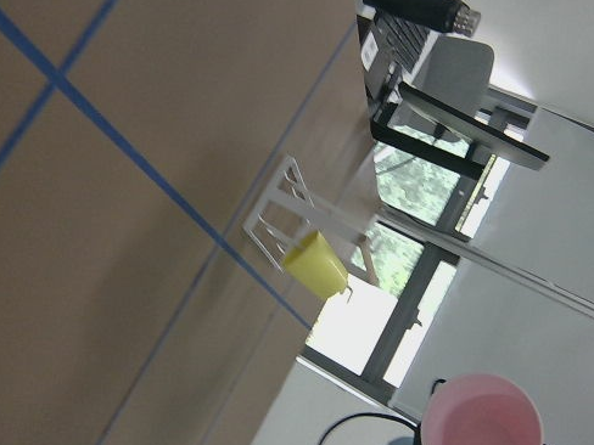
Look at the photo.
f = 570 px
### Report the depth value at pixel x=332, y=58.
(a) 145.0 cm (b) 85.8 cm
b

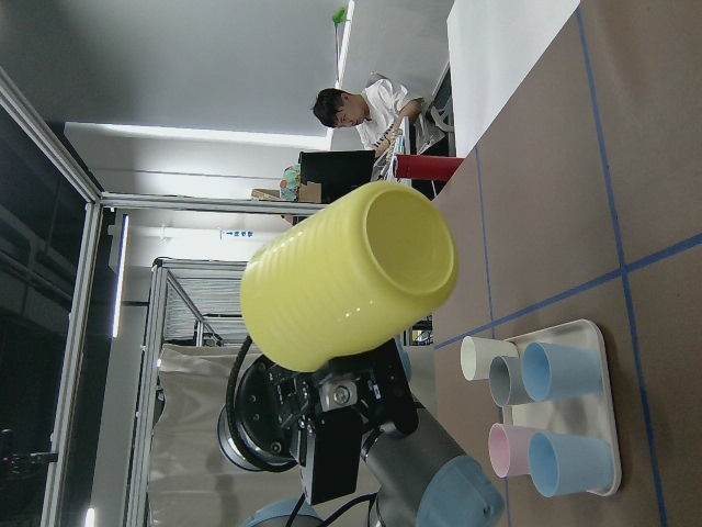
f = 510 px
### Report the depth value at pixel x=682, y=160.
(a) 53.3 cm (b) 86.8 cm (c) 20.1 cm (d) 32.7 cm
a

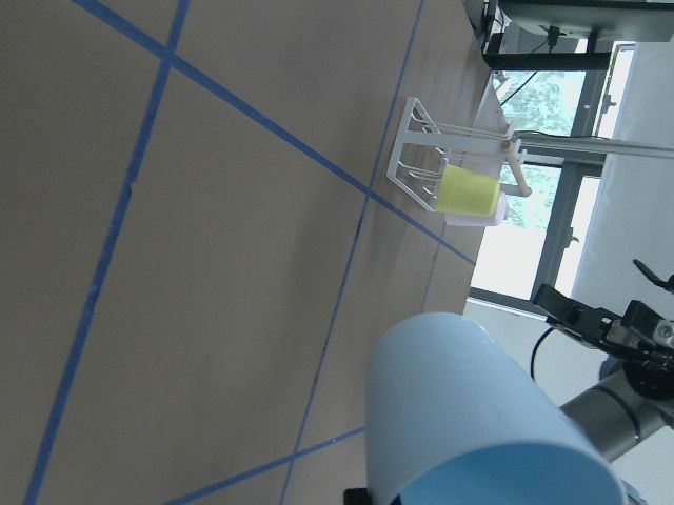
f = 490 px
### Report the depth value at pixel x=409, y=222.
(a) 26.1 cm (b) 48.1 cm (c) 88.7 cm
c

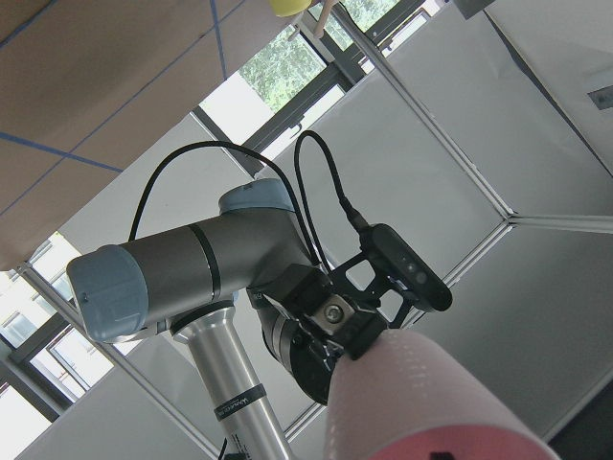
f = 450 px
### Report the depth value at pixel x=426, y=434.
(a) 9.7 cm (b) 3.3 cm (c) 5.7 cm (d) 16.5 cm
d

